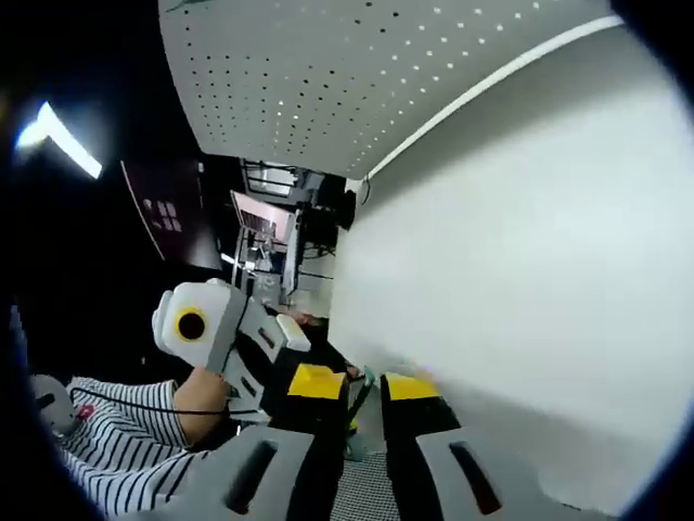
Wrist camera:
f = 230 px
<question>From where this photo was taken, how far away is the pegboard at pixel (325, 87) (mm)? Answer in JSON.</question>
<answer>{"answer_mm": 215}</answer>
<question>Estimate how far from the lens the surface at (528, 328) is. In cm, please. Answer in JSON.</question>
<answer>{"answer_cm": 12.6}</answer>
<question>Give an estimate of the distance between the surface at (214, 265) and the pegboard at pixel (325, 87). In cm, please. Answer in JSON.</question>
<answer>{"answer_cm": 95.8}</answer>
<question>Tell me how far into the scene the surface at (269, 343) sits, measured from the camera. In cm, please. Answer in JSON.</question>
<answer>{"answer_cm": 14.8}</answer>
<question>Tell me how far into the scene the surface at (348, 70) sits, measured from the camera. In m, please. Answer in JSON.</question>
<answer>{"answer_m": 0.184}</answer>
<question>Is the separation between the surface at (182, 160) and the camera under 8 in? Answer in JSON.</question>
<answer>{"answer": false}</answer>
